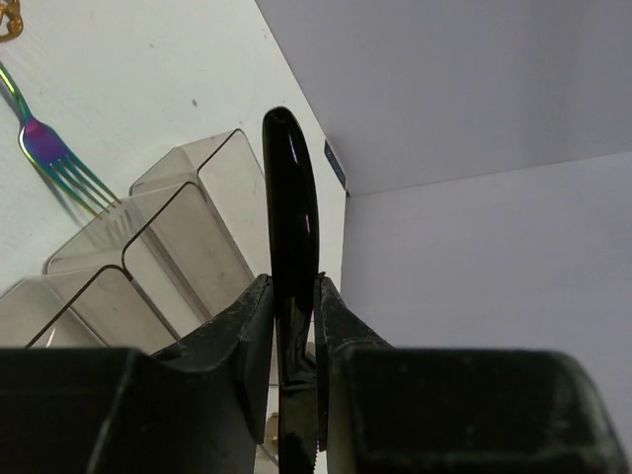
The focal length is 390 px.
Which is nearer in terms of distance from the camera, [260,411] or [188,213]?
[260,411]

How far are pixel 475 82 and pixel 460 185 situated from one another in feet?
0.690

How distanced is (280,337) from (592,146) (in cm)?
69.5

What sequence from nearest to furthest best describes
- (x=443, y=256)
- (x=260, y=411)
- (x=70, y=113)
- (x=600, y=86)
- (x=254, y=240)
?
(x=260, y=411) → (x=70, y=113) → (x=254, y=240) → (x=600, y=86) → (x=443, y=256)

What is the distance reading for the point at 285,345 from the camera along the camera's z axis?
132mm

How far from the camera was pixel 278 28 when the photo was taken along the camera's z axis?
50.0 centimetres

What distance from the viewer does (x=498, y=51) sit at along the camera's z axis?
500mm

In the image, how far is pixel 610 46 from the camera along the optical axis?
0.479m

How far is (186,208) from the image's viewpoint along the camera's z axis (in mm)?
256

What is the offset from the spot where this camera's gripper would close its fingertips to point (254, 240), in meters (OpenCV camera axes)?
(-0.048, -0.017, 0.230)

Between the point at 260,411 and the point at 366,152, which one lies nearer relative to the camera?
the point at 260,411

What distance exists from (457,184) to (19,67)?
26.14 inches

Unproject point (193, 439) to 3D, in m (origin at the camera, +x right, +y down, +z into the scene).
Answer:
(-0.016, 0.028, 0.054)

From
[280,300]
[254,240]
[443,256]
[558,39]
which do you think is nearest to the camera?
[280,300]

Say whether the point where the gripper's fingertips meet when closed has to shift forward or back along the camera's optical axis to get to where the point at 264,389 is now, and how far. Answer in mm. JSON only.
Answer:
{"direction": "back", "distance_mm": 48}

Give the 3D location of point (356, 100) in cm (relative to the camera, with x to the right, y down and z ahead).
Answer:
(7.4, -21.4, 59.0)

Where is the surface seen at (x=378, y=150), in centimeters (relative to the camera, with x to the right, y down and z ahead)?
(12.2, -15.7, 67.6)

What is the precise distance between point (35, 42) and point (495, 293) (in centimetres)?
61.2

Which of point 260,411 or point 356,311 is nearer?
point 260,411

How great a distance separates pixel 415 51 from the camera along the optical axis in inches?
20.14

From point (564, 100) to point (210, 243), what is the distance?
539 millimetres

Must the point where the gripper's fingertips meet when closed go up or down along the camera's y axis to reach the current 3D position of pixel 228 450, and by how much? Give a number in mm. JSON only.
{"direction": "down", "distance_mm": 21}

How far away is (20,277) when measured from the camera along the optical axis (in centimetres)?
19.4

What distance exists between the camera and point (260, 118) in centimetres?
45.0

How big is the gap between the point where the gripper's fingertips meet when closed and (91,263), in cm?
10.4

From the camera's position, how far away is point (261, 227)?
378 millimetres

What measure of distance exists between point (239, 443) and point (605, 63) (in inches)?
25.21
